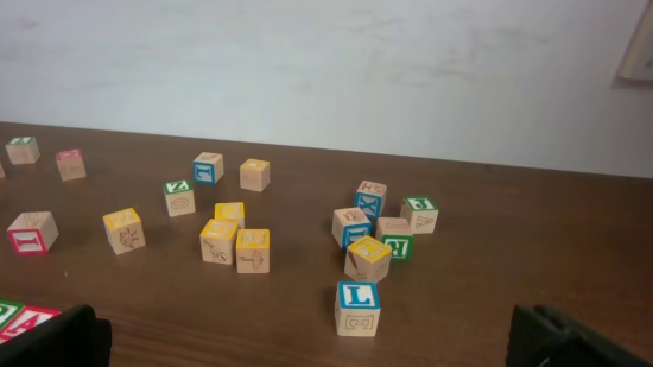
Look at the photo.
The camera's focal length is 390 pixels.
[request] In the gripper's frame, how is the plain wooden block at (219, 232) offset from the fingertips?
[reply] Left: 0.069 meters, down: 0.122 meters, forward: 0.248 meters.
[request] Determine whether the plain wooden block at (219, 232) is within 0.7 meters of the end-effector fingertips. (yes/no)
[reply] Yes.
